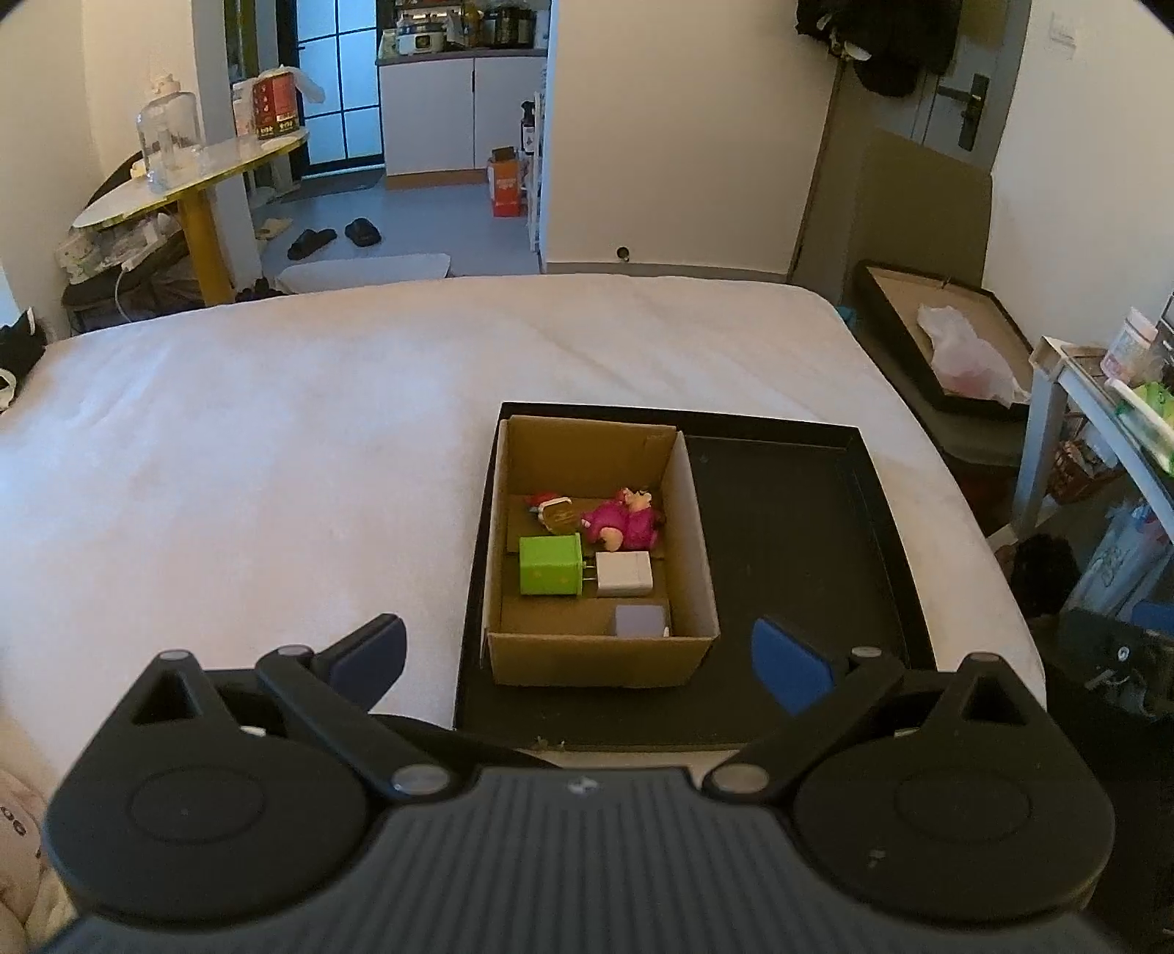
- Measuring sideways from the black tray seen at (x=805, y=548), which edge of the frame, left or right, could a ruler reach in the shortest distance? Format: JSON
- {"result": "right"}
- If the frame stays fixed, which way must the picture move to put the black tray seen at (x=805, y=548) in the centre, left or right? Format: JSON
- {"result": "left"}
